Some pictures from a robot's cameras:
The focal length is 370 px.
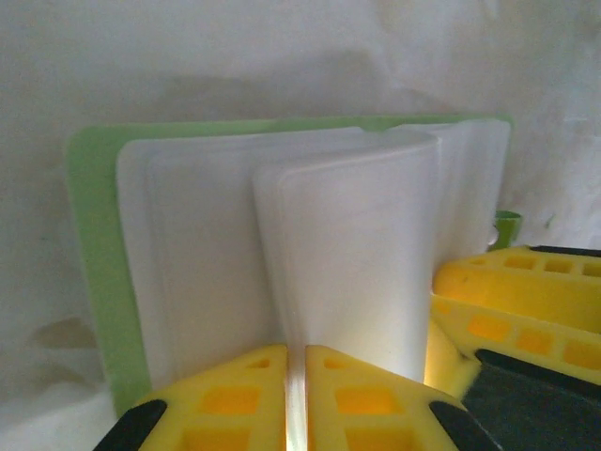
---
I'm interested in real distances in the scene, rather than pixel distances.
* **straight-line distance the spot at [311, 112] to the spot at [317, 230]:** 3.1 centimetres.
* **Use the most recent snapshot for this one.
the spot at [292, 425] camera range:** 10.8 centimetres.
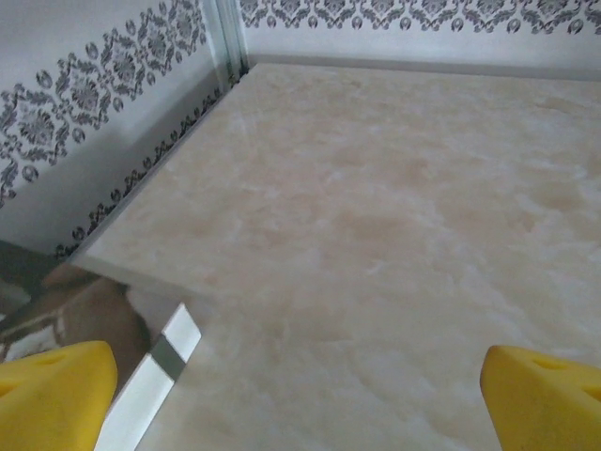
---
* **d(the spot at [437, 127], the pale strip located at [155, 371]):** 32.8 centimetres.
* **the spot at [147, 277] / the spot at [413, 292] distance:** 19.2 centimetres.
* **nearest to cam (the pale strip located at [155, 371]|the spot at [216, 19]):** The pale strip located at [155, 371].
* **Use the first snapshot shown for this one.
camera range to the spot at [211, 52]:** 7.8 centimetres.
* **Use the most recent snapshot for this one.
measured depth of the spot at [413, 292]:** 24.4 centimetres.
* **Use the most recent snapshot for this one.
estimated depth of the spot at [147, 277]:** 27.7 centimetres.
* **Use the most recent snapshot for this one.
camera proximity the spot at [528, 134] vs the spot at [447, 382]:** The spot at [447, 382].
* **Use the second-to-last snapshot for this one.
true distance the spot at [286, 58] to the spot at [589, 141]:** 19.4 centimetres.
